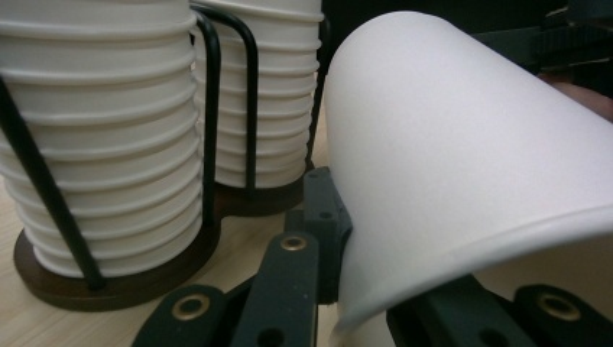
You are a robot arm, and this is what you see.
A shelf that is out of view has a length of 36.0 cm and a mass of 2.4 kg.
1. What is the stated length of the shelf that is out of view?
The stated length of the shelf is 36.0 cm.
2. So how far away from us is the point at [256, 61] in this picture?
Measured from the camera, the point at [256, 61] is 6.8 inches away.
3. Distance of the cup located at [464, 161] from the lens?
The camera's distance to the cup located at [464, 161] comes out to 2.6 inches.
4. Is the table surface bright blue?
No, it is not.
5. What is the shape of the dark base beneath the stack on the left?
Rounded, like a disc.
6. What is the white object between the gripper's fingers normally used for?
It is normally used for holding a drink.
